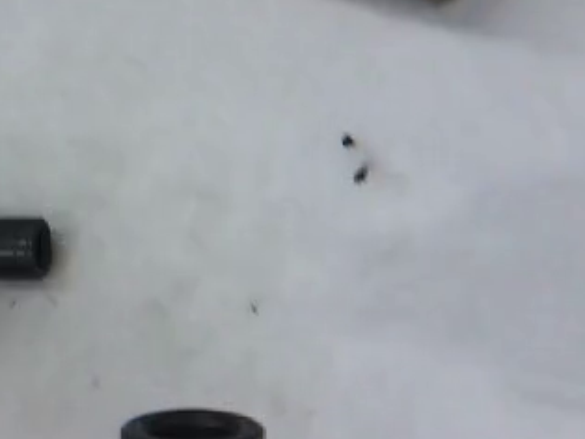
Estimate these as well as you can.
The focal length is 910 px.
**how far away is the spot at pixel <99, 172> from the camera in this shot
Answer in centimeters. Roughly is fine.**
roughly 25cm

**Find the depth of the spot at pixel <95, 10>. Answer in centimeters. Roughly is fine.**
roughly 25cm

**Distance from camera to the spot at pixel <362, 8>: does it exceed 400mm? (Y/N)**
N

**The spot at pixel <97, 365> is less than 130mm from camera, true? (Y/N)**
N

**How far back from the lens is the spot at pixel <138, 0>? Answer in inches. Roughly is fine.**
roughly 10in

